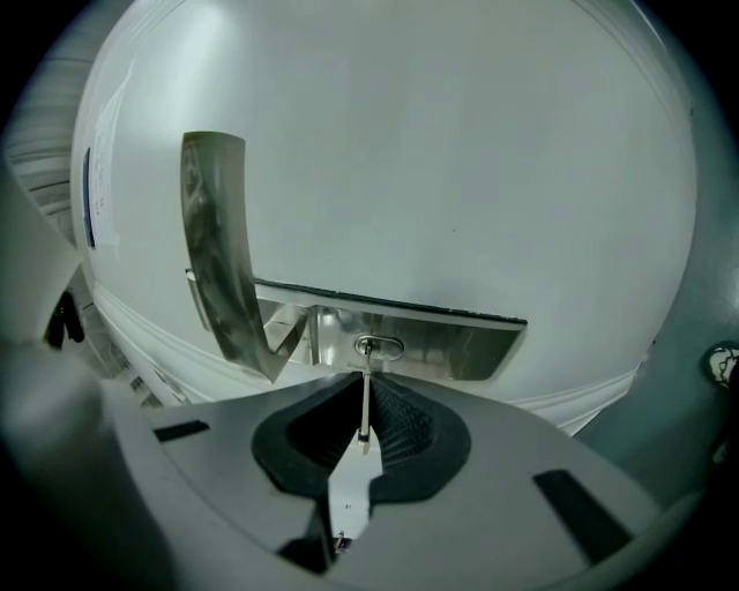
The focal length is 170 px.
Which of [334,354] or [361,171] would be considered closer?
[361,171]

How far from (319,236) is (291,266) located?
0.03 meters

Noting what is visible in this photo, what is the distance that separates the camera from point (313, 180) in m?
0.10

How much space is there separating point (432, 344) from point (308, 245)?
4.79 inches

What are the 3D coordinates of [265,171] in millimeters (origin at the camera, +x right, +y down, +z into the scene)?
(-69, -79, 93)

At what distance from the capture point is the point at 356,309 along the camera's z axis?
12.4 cm

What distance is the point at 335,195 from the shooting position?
0.10 metres

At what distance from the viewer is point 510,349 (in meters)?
0.14

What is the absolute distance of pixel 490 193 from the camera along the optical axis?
0.293ft

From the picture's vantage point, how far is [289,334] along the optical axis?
13.7cm

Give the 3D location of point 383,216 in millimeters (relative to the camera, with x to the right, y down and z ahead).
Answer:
(9, -46, 102)

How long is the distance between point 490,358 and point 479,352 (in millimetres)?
18

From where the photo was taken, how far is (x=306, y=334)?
14.6 centimetres

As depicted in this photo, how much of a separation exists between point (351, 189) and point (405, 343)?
121 millimetres

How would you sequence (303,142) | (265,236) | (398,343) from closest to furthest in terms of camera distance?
(303,142) → (265,236) → (398,343)

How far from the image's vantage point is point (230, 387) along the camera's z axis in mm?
190

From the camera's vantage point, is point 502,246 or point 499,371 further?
point 499,371

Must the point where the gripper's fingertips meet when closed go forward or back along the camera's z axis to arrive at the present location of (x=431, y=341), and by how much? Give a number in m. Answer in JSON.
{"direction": "forward", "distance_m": 0.028}

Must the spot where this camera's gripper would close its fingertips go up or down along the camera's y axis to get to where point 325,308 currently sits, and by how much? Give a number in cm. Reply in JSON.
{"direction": "up", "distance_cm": 4.0}

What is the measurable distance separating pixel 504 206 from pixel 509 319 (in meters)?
0.09

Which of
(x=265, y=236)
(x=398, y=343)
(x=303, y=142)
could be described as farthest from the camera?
(x=398, y=343)

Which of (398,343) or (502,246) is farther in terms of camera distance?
(398,343)

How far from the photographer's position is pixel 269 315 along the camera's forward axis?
138mm

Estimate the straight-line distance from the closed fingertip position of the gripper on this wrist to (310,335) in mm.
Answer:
61

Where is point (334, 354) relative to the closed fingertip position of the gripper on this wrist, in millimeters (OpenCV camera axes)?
(-25, 6, 47)

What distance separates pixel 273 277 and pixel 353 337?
0.08 meters

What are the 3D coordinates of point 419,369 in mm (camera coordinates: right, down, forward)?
(48, 75, 153)
